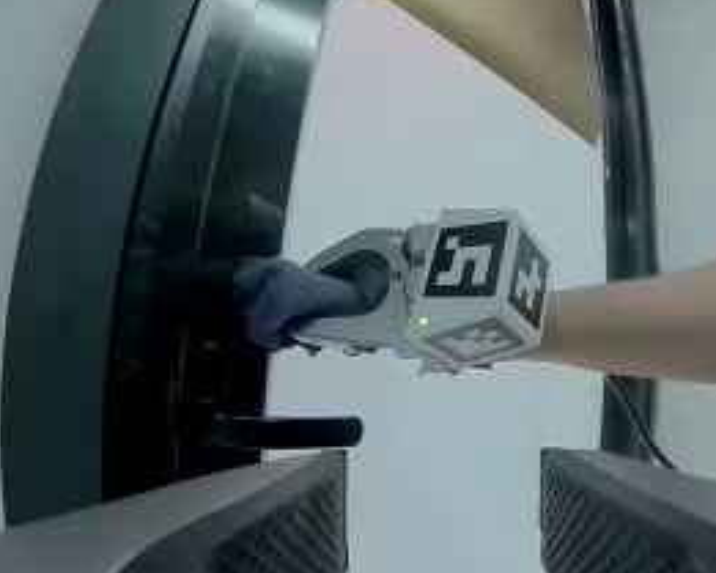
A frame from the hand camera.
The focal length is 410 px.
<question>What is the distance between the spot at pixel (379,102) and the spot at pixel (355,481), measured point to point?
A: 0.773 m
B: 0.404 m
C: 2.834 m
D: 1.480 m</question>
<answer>B</answer>
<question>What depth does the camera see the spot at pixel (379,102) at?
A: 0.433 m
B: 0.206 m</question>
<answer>A</answer>
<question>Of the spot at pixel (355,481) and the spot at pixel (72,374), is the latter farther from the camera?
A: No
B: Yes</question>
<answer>A</answer>
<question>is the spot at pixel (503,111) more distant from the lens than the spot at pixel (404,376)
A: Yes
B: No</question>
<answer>A</answer>
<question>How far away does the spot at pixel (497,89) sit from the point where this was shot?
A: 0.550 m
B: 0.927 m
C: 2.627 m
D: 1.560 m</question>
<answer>A</answer>
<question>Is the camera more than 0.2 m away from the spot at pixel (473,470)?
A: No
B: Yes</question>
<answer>B</answer>
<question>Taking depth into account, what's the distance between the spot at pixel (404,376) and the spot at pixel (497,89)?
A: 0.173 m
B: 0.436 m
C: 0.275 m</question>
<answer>B</answer>
